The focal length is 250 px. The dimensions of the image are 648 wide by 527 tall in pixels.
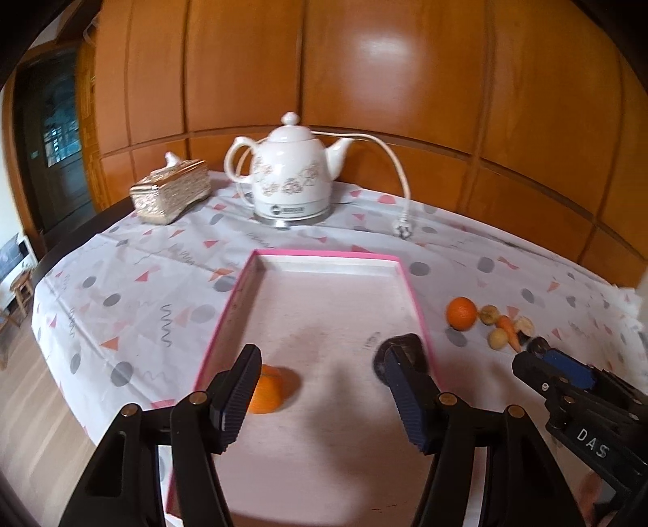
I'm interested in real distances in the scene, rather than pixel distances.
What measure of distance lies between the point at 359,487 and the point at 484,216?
53.7cm

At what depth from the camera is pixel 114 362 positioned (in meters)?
0.185

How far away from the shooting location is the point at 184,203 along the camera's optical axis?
0.465 metres

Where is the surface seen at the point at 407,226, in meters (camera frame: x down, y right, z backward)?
(-0.094, 0.145, -0.398)

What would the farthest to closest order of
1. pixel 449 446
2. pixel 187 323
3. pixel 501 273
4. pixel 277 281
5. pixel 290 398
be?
pixel 501 273
pixel 277 281
pixel 187 323
pixel 290 398
pixel 449 446

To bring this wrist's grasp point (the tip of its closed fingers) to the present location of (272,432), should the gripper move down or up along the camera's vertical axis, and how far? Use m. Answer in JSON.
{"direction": "down", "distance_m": 0.078}

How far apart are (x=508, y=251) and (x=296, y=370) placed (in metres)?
0.471

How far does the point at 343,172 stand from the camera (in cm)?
50.6

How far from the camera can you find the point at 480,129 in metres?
0.343

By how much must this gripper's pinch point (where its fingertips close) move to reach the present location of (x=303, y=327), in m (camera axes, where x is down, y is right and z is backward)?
(0.010, -0.018, -0.115)

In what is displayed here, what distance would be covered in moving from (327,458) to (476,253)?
381 mm

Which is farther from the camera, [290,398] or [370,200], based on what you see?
[370,200]

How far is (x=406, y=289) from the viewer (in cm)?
26.0

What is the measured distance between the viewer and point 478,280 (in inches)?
12.84

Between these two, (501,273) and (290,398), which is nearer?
(290,398)

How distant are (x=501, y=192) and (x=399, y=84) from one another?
0.301 m

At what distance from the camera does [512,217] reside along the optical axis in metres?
0.414

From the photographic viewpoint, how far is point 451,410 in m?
0.066

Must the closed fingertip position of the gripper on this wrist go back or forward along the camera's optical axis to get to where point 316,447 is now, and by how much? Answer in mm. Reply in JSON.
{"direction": "forward", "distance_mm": 22}

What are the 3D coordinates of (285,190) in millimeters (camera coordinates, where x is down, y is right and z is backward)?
(-147, -57, -377)

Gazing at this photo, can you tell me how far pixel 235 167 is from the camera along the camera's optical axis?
0.569 meters

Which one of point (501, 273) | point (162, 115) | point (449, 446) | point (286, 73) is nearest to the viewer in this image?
point (449, 446)

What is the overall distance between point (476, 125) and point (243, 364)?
535mm

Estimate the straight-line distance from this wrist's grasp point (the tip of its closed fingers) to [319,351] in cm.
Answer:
9.7

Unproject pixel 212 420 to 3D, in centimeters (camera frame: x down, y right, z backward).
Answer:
(4.5, -3.5, -6.6)

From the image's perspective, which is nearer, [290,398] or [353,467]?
[353,467]

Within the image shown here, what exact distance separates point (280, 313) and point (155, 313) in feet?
0.515
